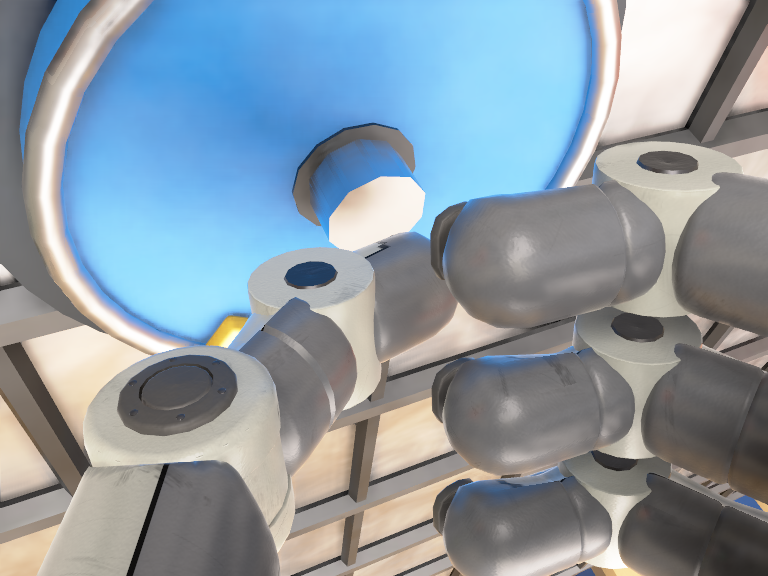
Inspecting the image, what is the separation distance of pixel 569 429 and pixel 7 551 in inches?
12.70

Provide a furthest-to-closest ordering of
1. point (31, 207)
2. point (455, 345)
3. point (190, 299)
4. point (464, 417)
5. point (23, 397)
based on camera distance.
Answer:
point (455, 345) → point (23, 397) → point (190, 299) → point (31, 207) → point (464, 417)

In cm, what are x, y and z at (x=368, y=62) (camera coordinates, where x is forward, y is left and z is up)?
(15.9, 0.4, 5.3)

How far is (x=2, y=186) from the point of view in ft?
0.532

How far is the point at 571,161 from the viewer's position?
0.214m

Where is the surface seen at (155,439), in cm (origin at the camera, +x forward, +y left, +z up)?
(9.6, 3.2, -2.1)

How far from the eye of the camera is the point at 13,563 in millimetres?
340

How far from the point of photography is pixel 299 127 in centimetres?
16.5

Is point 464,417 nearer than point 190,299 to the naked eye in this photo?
Yes

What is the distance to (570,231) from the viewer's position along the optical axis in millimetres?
94

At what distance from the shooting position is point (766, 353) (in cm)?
56.4

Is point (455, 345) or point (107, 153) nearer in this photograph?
point (107, 153)

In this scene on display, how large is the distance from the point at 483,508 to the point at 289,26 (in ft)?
0.346

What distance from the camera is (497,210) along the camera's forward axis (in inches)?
3.74

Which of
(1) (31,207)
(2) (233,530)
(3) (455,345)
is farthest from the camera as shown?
(3) (455,345)

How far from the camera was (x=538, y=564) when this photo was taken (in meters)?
0.125

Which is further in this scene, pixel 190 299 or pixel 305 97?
pixel 190 299

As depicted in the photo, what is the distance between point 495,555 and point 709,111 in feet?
0.739

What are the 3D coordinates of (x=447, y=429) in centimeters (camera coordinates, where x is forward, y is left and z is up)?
(11.5, -1.1, -2.4)

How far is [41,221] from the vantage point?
0.149 metres

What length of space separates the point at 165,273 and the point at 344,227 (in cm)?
5.1

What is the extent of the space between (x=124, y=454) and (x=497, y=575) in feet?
0.232

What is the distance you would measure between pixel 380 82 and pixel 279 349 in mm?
80
